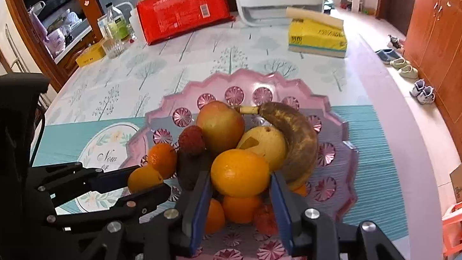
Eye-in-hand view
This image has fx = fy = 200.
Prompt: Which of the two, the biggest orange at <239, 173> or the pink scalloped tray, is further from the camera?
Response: the pink scalloped tray

